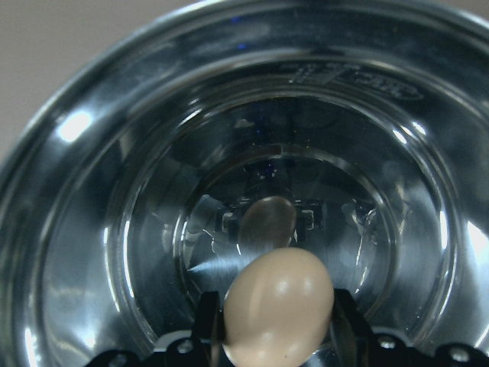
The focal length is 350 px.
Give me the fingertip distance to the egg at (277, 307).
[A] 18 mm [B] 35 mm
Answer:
B
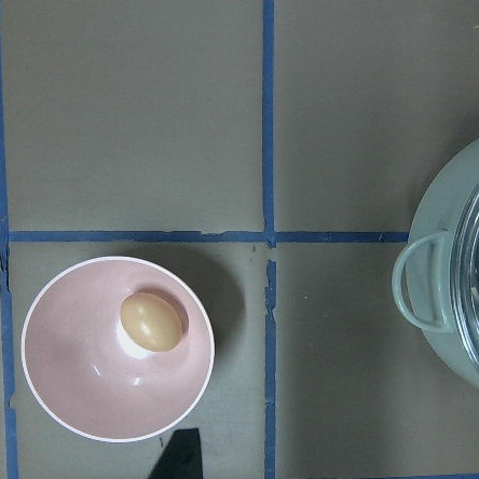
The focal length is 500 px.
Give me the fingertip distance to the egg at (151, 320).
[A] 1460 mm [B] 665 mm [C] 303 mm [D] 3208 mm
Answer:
C
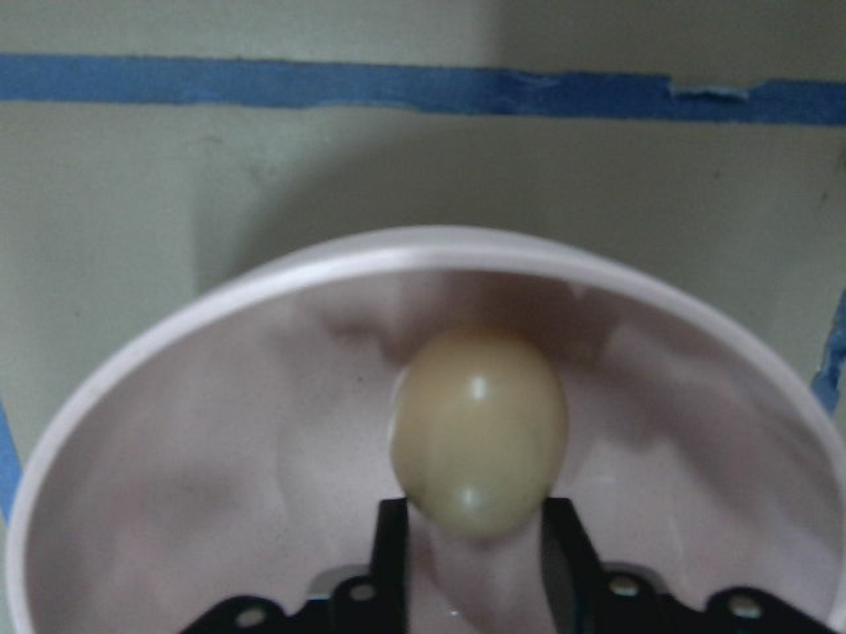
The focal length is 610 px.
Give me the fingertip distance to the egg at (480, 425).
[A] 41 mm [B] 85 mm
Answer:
A
